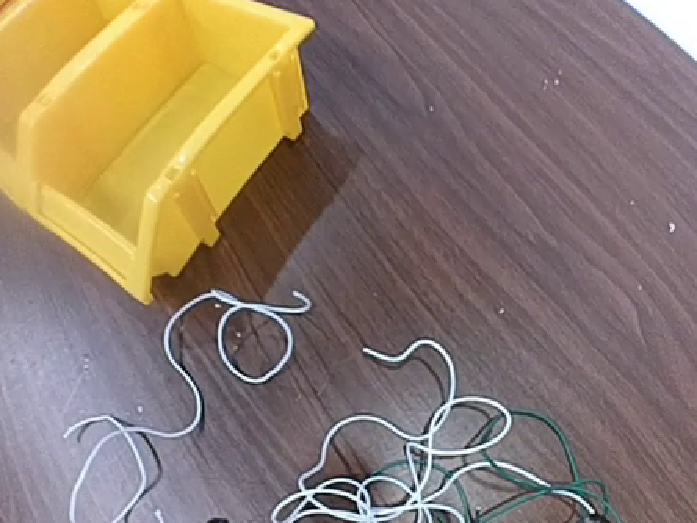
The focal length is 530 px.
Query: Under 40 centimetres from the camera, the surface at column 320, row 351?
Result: Yep
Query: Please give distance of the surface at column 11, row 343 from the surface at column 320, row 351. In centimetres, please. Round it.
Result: Approximately 21 centimetres
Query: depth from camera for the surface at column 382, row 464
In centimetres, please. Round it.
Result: Approximately 26 centimetres
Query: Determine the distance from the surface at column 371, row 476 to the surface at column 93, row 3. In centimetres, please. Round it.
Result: Approximately 41 centimetres
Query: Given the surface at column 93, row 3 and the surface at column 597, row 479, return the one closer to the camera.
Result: The surface at column 597, row 479
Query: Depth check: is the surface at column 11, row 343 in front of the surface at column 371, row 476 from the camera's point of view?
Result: Nope
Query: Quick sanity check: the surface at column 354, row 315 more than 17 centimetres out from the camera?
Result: Yep
